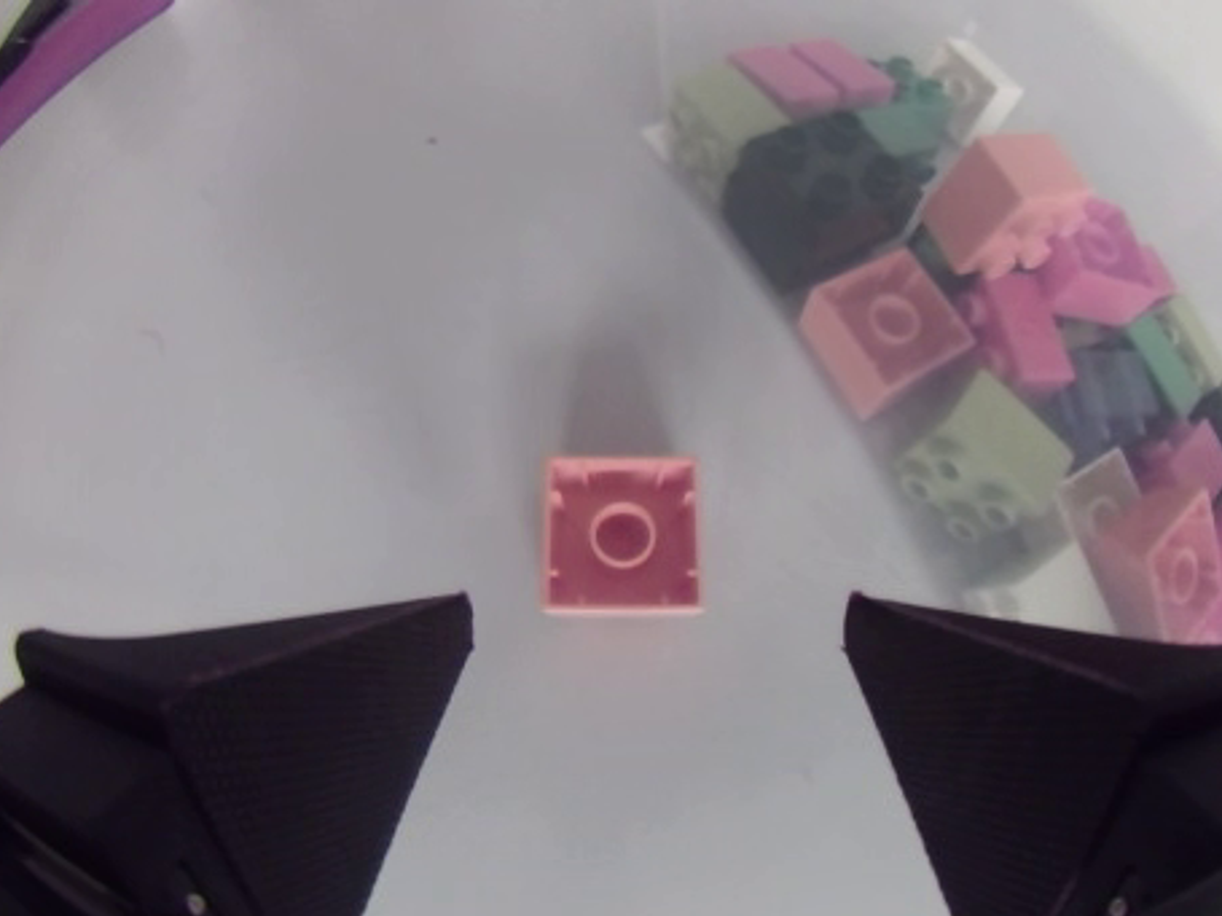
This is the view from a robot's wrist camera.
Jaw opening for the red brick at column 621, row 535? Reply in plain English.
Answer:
Side to side, the width of the red brick at column 621, row 535 is about 1.2 inches.
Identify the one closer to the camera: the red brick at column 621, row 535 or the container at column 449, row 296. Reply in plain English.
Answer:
Of the red brick at column 621, row 535 and the container at column 449, row 296, the lower depth value goes to the red brick.
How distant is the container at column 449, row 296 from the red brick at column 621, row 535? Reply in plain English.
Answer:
A string stretched from the red brick at column 621, row 535 to the container at column 449, row 296 would measure 3.4 inches.
